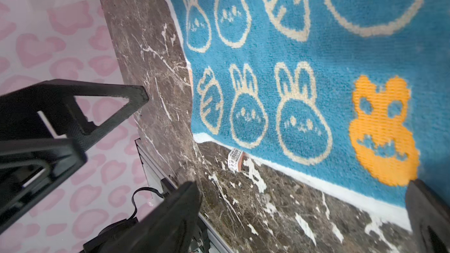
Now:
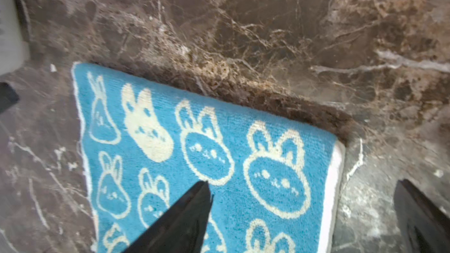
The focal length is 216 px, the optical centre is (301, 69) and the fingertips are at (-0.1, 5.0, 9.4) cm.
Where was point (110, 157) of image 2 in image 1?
out of view
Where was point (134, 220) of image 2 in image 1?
[216, 43]
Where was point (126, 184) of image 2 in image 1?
out of view
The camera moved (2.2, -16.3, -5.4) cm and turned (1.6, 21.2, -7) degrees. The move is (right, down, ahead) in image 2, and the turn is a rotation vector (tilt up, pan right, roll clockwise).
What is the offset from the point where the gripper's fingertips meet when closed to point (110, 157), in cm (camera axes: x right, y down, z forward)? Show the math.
In image 1: out of view, so can't triangulate
Estimated depth ≈ 20.5 cm
Right of the camera ≈ -18.3 cm
Down from the camera ≈ 7.8 cm
Offset = (right, down, depth) − fingertips = (-18.3, 7.8, 20.5) − (-0.1, 5.0, 9.4) = (-18.2, 2.8, 11.1) cm
Between the fingers? no
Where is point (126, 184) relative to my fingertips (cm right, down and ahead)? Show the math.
In image 1: out of view, so can't triangulate
Estimated depth ≈ 20.6 cm
Right of the camera ≈ -16.8 cm
Down from the camera ≈ 10.3 cm
Offset = (right, down, depth) − fingertips = (-16.8, 10.3, 20.6) − (-0.1, 5.0, 9.4) = (-16.7, 5.3, 11.2) cm
Between the fingers? no
